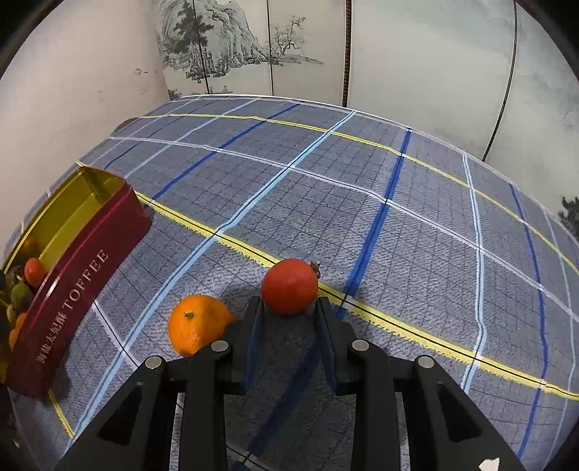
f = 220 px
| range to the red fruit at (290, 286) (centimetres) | 10.9 |
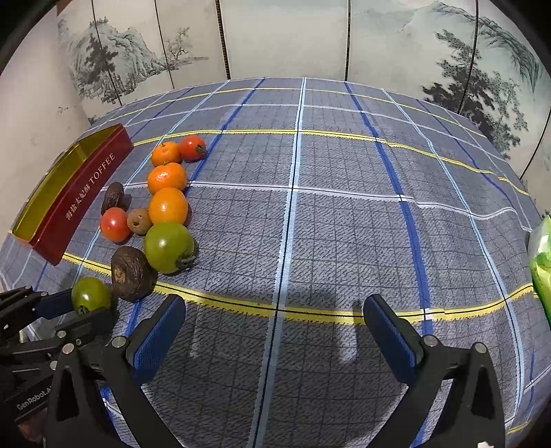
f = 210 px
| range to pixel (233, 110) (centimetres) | 31.4 |
